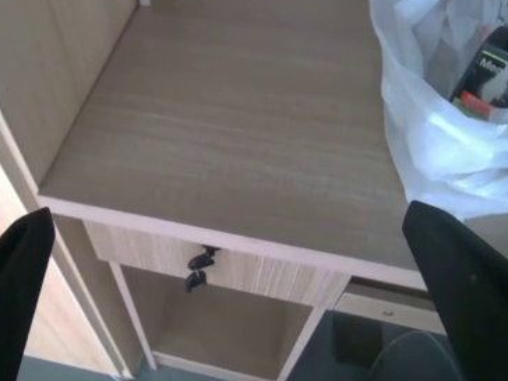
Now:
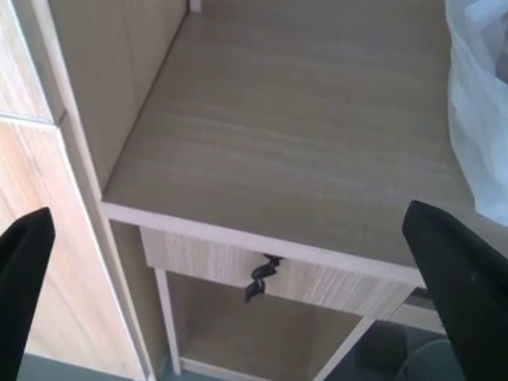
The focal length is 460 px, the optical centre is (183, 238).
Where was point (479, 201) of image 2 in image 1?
[408, 190]
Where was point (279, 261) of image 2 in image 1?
[216, 251]
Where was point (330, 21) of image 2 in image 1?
[277, 13]
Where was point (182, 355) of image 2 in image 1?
[154, 349]
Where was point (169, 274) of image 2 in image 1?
[124, 268]
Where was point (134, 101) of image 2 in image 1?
[74, 95]
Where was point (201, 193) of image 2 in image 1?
[138, 185]
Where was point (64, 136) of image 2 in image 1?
out of view
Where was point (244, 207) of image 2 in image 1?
[180, 198]
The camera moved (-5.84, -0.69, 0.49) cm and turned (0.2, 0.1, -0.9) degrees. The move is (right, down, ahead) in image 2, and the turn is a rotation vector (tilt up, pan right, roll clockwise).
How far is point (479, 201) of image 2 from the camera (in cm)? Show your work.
In image 1: (408, 190)
Lens distortion: small
Without the rotation = (408, 190) rotated by (-0.2, -0.1, 0.9) degrees = (408, 195)
Shift in x = 408 − 479 = -71 px
Pixels from centre = 408 − 183 = 225 px
Depth = (focal length × move right − pixels from centre × move ahead) / shift = (460 × (-5.84) − 225 × 0.49) / (-71) = (-2686.4 − 110.25) / (-71) = -2796.65 / (-71) = 39.4 cm
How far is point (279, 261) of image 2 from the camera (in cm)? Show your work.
In image 1: (216, 251)
Lens distortion: small
Without the rotation = (216, 251) rotated by (-0.2, -0.1, 0.9) degrees = (215, 253)
Shift in x = 215 − 279 = -64 px
Pixels from centre = 215 − 183 = 32 px
Depth = (focal length × move right − pixels from centre × move ahead) / shift = (460 × (-5.84) − 32 × 0.49) / (-64) = (-2686.4 − 15.68) / (-64) = -2702.08 / (-64) = 42.2 cm
